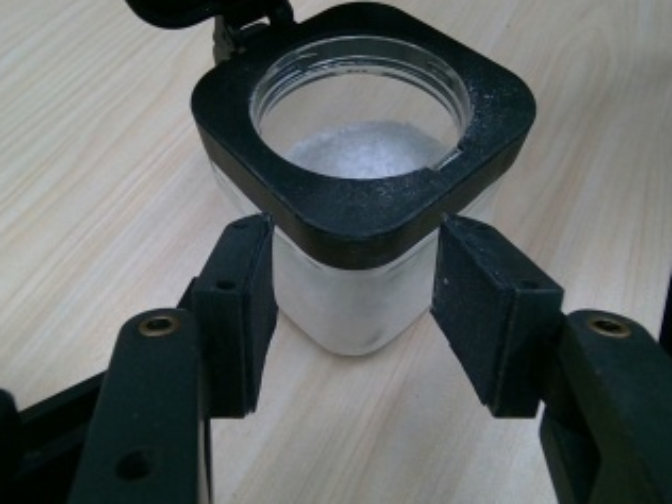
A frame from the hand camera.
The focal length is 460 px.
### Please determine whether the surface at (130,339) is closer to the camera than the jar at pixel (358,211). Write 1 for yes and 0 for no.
1

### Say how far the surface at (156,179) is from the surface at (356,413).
14.1 centimeters.

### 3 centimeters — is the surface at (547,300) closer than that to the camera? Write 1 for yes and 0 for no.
0

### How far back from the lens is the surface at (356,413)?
15.8 centimeters.

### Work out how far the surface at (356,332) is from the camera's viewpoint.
14.6 centimeters.

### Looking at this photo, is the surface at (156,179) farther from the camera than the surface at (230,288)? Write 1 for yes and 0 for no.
1

